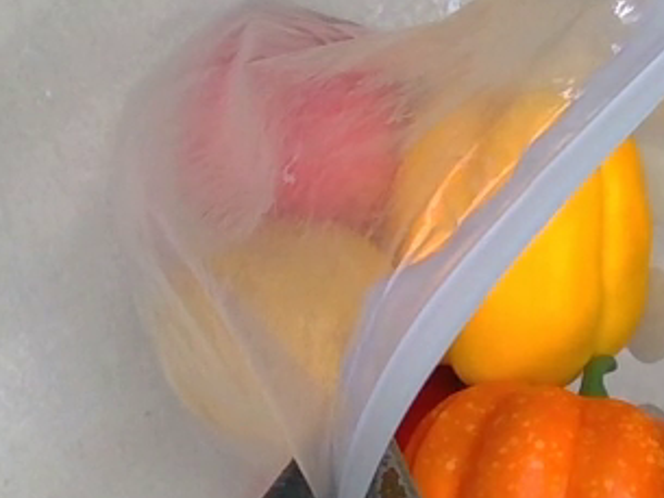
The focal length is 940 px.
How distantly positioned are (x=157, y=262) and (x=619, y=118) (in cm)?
24.3

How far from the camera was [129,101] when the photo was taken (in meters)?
0.344

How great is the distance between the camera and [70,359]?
34.1cm

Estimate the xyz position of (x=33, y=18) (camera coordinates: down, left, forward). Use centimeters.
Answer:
(-8.0, 10.3, 34.0)

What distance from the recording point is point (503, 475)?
0.678ft

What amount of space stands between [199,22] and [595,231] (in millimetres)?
172

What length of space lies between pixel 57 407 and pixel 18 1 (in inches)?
5.64

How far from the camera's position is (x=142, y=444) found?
13.55 inches

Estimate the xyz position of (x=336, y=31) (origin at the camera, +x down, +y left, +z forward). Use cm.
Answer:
(-7.9, -0.2, 34.6)

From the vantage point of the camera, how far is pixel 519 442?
0.688 feet

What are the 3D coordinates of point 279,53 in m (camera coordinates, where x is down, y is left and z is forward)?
(-0.068, 0.017, 0.331)

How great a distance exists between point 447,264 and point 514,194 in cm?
1.1

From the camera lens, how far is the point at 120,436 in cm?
34.3

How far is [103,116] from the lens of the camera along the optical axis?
343mm

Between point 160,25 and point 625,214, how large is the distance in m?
0.183

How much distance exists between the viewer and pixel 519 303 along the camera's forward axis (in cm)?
24.1

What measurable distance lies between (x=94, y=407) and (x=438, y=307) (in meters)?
0.257

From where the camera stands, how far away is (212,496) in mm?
347
